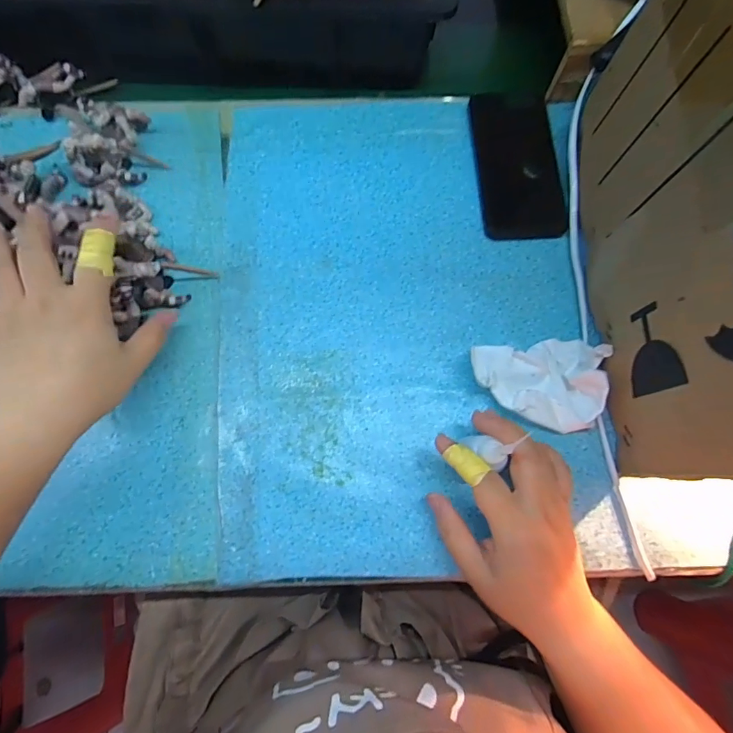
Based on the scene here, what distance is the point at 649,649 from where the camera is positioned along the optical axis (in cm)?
94.4

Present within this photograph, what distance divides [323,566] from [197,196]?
13.27 inches

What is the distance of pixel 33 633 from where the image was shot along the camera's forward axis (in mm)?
903

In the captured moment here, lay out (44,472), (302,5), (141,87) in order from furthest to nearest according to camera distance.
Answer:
(141,87)
(302,5)
(44,472)

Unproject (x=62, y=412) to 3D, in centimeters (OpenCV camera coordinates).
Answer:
(-17.7, 2.7, 25.2)

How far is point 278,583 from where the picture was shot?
12.56 inches

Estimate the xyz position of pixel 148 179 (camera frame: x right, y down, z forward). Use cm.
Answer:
(-20.3, -17.4, 39.9)

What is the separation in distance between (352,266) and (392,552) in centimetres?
23.6

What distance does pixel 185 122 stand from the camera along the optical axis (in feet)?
1.379

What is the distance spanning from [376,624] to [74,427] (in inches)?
12.12

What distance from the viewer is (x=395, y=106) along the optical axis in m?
0.432

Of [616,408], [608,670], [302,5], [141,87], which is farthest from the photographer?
[141,87]

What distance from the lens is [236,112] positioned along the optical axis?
424mm

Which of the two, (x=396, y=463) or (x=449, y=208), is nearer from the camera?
(x=396, y=463)

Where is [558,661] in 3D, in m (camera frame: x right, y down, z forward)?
(0.125, 0.192, 0.289)

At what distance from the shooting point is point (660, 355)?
11.10 inches

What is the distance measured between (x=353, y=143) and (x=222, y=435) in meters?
0.296

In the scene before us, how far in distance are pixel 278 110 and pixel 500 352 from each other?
1.053 ft

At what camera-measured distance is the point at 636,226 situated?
0.997ft

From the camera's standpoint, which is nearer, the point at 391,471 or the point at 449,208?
the point at 391,471

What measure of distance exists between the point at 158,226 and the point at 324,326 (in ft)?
0.584

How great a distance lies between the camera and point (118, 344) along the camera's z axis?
28.9 centimetres

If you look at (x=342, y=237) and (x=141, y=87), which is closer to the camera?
(x=342, y=237)
